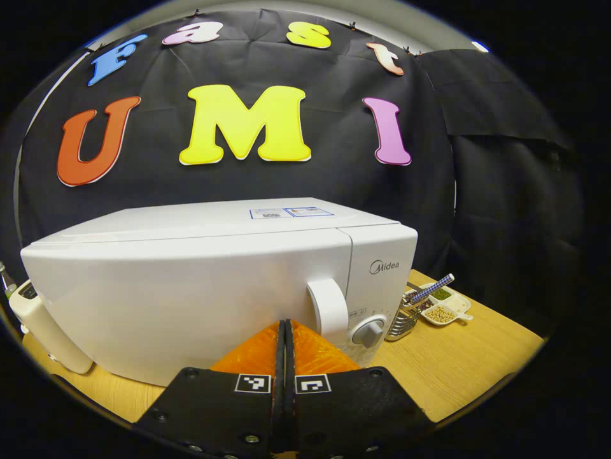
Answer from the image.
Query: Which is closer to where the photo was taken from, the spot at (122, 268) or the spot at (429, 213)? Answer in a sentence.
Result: Measured from the camera, the closer of the spot at (122, 268) and the spot at (429, 213) is the spot at (122, 268).
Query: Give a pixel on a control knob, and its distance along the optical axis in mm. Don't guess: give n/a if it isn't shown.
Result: (369, 330), 159 millimeters
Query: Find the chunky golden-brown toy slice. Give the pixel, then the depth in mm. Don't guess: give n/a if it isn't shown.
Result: n/a
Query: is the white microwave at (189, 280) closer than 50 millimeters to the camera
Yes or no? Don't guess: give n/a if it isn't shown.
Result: No
